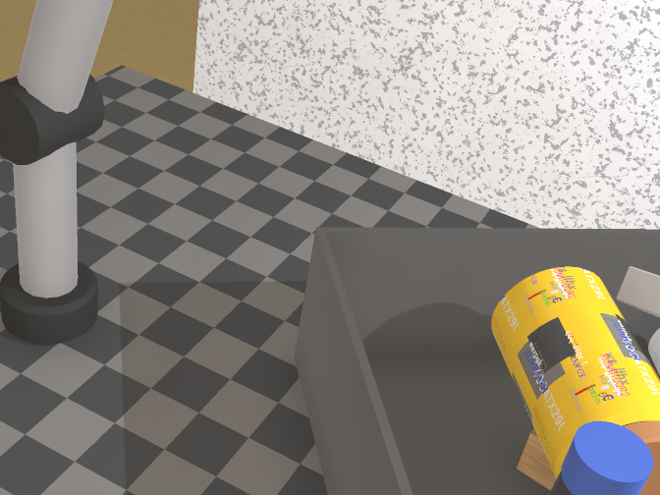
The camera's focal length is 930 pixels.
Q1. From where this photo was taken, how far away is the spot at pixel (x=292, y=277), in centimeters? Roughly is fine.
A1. 78cm

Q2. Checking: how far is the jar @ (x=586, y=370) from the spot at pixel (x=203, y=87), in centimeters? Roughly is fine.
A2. 80cm

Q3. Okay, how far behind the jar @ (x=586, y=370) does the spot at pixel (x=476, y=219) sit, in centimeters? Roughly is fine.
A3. 34cm

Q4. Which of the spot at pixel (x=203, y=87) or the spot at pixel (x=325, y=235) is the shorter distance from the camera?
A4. the spot at pixel (x=325, y=235)

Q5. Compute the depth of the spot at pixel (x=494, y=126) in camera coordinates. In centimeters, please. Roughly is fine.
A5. 106cm

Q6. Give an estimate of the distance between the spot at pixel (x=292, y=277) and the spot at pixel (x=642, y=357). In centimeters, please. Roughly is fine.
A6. 31cm

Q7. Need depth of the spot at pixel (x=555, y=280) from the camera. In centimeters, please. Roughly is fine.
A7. 61cm

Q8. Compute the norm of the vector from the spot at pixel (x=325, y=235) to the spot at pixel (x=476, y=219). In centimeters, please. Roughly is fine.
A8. 31cm

